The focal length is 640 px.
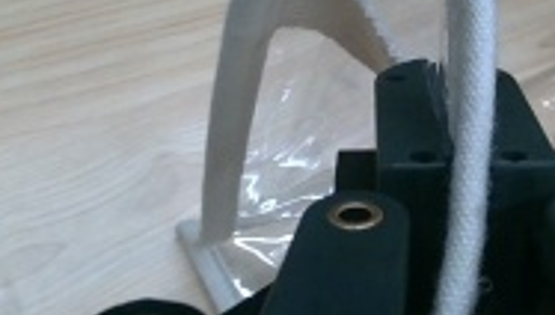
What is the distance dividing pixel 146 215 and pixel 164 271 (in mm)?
24

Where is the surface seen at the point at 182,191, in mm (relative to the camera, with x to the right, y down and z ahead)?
(-36, 13, 269)

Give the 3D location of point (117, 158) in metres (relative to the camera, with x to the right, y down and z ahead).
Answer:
(-0.062, 0.000, 0.274)

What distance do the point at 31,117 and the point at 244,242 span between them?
10.0cm

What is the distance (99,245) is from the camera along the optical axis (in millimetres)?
257

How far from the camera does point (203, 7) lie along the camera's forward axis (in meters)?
0.31

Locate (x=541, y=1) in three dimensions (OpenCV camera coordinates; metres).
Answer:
(0.145, -0.086, 0.332)

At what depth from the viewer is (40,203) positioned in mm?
263

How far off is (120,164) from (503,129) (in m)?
0.20

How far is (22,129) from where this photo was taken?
0.908 ft

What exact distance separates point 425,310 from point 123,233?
7.49 inches

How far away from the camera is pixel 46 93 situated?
28.5 centimetres

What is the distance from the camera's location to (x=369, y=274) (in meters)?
0.07

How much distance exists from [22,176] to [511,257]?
223 mm

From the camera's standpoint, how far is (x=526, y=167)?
8.2 cm

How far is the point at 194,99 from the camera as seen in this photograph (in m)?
0.29

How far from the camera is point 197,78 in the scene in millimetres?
295
